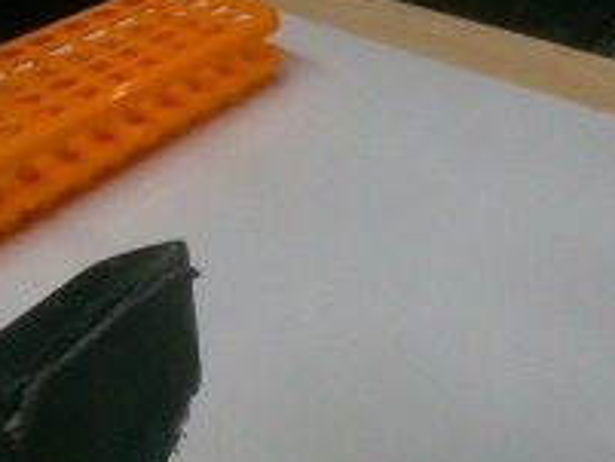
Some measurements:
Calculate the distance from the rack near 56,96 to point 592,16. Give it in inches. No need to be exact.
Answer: 60 inches
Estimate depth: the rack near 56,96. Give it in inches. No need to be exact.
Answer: 16 inches
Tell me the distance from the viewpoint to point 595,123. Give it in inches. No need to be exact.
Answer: 14 inches
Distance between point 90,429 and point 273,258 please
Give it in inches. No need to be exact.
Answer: 10 inches
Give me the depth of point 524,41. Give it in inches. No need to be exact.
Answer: 19 inches
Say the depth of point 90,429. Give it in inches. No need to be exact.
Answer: 3 inches
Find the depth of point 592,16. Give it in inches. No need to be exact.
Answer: 62 inches
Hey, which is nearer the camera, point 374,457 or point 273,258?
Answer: point 374,457
